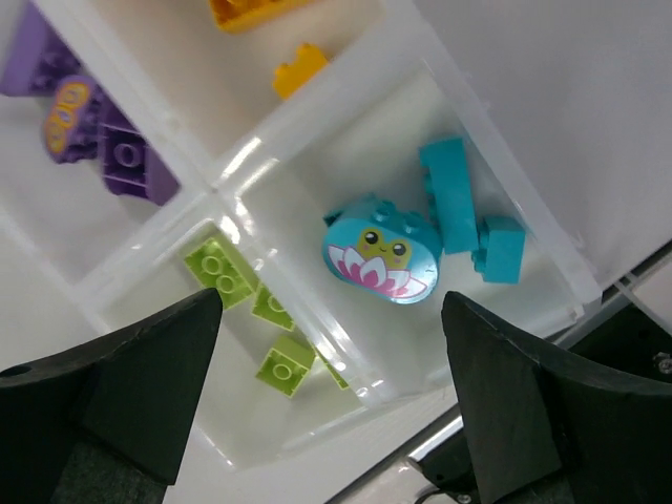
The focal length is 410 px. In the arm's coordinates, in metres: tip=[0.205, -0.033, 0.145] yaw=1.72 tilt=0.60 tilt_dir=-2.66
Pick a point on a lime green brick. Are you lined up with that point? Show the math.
Lime green brick: pixel (288, 362)
Going straight down, the gripper lands at: (363, 248)
Gap right in the image ≈ -0.061 m
Gap up in the image ≈ -0.101 m
Image right, in the arm's axes = (cos(yaw), sin(yaw)) = (cos(1.72), sin(1.72)) = (-0.149, 0.989)
Image up, in the arm's axes = (-sin(yaw), cos(yaw)) = (-0.989, -0.149)
Move = gap right × image right + gap up × image up = -0.061 × (-0.149, 0.989) + (-0.101) × (-0.989, -0.149) = (0.109, -0.045) m
Goal = tip + move = (0.205, -0.033) + (0.109, -0.045) = (0.314, -0.078) m
Distance to move = √(0.109² + (-0.045)²) = 0.118 m
Lined up (within 0.02 m)? 0.118 ≥ 0.02, so no
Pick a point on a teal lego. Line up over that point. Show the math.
Teal lego: pixel (498, 257)
Going straight down, the gripper lands at: (363, 248)
Gap right in the image ≈ 0.069 m
Gap up in the image ≈ -0.010 m
Image right, in the arm's axes = (cos(yaw), sin(yaw)) = (cos(1.72), sin(1.72)) = (-0.149, 0.989)
Image up, in the arm's axes = (-sin(yaw), cos(yaw)) = (-0.989, -0.149)
Move = gap right × image right + gap up × image up = 0.069 × (-0.149, 0.989) + (-0.010) × (-0.989, -0.149) = (0.000, 0.070) m
Goal = tip + move = (0.205, -0.033) + (0.000, 0.070) = (0.205, 0.037) m
Distance to move = √(0.000² + 0.070²) = 0.070 m
Lined up before moving (within 0.02 m)? 0.070 ≥ 0.02, so no
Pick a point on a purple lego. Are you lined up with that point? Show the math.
Purple lego: pixel (40, 60)
Going straight down, the gripper lands at: (363, 248)
Gap right in the image ≈ -0.198 m
Gap up in the image ≈ 0.097 m
Image right, in the arm's axes = (cos(yaw), sin(yaw)) = (cos(1.72), sin(1.72)) = (-0.149, 0.989)
Image up, in the arm's axes = (-sin(yaw), cos(yaw)) = (-0.989, -0.149)
Move = gap right × image right + gap up × image up = -0.198 × (-0.149, 0.989) + 0.097 × (-0.989, -0.149) = (-0.066, -0.210) m
Goal = tip + move = (0.205, -0.033) + (-0.066, -0.210) = (0.139, -0.243) m
Distance to move = √((-0.066)² + (-0.210)²) = 0.220 m
Lined up (within 0.02 m)? 0.220 ≥ 0.02, so no
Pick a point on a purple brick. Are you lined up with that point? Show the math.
Purple brick: pixel (70, 125)
Going straight down, the gripper lands at: (363, 248)
Gap right in the image ≈ -0.184 m
Gap up in the image ≈ 0.060 m
Image right, in the arm's axes = (cos(yaw), sin(yaw)) = (cos(1.72), sin(1.72)) = (-0.149, 0.989)
Image up, in the arm's axes = (-sin(yaw), cos(yaw)) = (-0.989, -0.149)
Move = gap right × image right + gap up × image up = -0.184 × (-0.149, 0.989) + 0.060 × (-0.989, -0.149) = (-0.032, -0.191) m
Goal = tip + move = (0.205, -0.033) + (-0.032, -0.191) = (0.173, -0.224) m
Distance to move = √((-0.032)² + (-0.191)²) = 0.194 m
Lined up (within 0.02 m)? 0.194 ≥ 0.02, so no
